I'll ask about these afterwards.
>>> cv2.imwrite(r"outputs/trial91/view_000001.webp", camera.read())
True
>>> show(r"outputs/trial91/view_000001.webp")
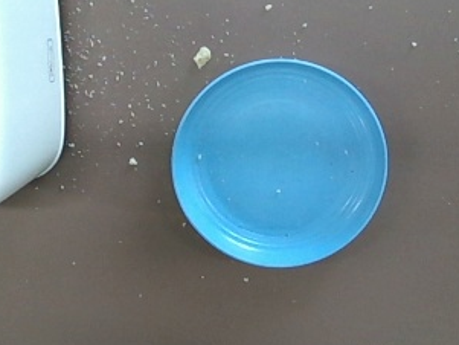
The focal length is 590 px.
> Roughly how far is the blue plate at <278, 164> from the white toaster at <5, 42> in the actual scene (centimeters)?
It comes to 26.9 cm.
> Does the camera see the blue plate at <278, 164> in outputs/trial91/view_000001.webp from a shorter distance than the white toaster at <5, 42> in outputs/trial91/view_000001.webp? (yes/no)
No
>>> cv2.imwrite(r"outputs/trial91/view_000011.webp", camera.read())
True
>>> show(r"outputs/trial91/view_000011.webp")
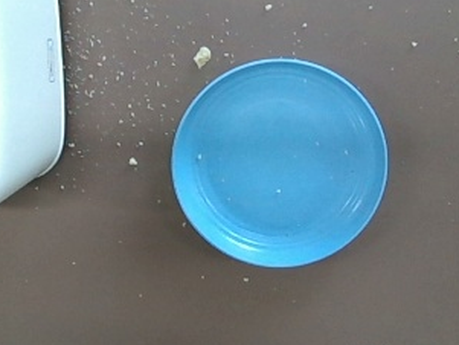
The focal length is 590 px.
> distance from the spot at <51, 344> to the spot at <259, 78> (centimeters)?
It comes to 35.6 cm.
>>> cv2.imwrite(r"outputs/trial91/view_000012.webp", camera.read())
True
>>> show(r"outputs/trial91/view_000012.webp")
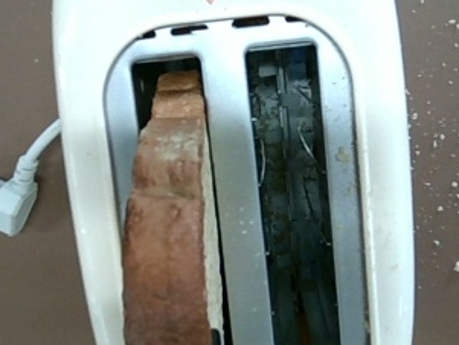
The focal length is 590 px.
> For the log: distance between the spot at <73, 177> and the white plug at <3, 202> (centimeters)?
Roughly 16.5 cm in a straight line.
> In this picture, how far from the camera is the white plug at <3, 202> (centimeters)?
Estimated at 36.2 cm.
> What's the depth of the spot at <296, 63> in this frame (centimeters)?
Looks like 21.5 cm.
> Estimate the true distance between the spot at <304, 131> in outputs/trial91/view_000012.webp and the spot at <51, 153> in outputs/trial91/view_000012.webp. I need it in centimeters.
Straight line: 21.1 cm.
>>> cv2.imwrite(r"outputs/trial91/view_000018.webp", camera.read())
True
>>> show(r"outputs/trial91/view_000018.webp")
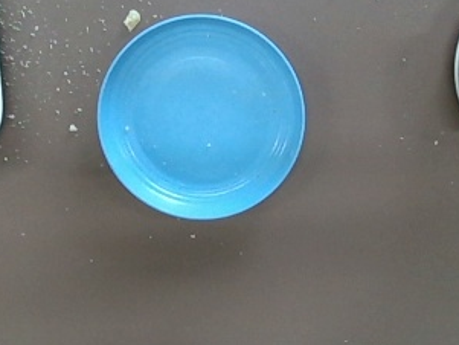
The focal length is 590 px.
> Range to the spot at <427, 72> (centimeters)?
Approximately 58.3 cm.
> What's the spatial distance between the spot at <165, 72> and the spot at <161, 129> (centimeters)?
Roughly 5.6 cm.
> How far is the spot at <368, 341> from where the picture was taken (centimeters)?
65.5 cm from the camera.
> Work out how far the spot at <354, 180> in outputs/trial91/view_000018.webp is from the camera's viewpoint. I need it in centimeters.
The spot at <354, 180> in outputs/trial91/view_000018.webp sits about 60.8 cm away.
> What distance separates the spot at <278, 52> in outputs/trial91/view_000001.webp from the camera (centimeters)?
The camera is 54.2 cm from the spot at <278, 52> in outputs/trial91/view_000001.webp.
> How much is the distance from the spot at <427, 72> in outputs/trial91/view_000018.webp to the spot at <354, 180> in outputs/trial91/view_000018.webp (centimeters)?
About 12.9 cm, straight-line.
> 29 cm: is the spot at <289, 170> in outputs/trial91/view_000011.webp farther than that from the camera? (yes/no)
Yes
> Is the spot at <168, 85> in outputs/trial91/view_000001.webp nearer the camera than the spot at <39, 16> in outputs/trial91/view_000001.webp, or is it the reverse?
The spot at <39, 16> in outputs/trial91/view_000001.webp, by the look of it.
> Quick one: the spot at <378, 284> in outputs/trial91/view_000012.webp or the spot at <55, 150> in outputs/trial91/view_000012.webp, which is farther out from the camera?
the spot at <55, 150> in outputs/trial91/view_000012.webp
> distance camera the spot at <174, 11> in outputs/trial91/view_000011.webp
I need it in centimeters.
The depth is 53.5 cm.
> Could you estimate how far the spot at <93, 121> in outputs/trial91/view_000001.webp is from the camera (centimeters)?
The spot at <93, 121> in outputs/trial91/view_000001.webp sits about 56.4 cm away.
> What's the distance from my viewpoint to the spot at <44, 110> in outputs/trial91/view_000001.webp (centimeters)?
Approximately 49.5 cm.
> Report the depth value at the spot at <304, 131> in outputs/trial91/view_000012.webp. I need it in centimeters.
The depth is 22.2 cm.
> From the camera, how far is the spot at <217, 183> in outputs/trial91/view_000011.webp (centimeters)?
That's 57.1 cm.
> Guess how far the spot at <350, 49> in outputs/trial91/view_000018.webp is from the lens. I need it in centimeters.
57.4 cm, roughly.
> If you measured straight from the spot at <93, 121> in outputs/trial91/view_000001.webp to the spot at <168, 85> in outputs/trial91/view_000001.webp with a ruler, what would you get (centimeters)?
The distance is about 8.1 cm.
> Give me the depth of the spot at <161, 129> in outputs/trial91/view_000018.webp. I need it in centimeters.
Its depth is about 58.1 cm.
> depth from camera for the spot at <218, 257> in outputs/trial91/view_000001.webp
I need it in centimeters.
59.8 cm.
